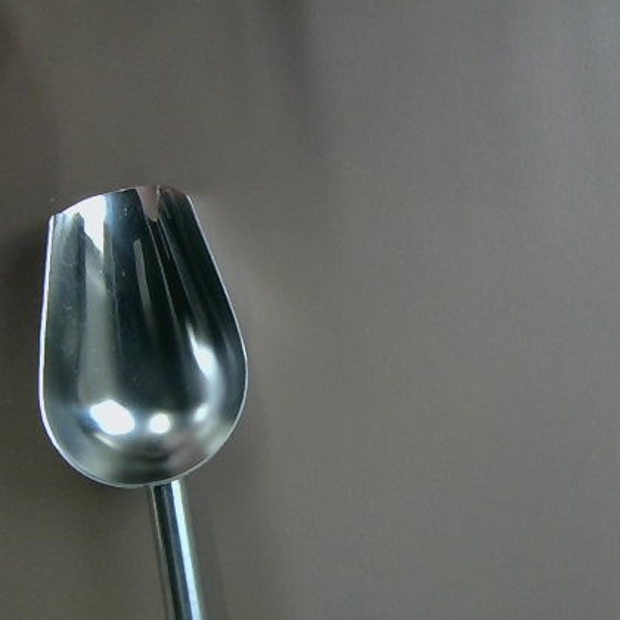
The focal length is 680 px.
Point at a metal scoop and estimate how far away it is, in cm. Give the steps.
Pixel: (140, 380)
Edge pixels: (42, 408), (241, 408)
Size in pixels = 241 - 42 = 199 px
Real size ≈ 9.1 cm
Distance = focal length · real size / size in pixels = 680 · 9.1 / 199 = 31.1 cm
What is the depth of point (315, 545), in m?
0.36
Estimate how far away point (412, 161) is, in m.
0.36
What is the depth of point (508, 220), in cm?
36.8
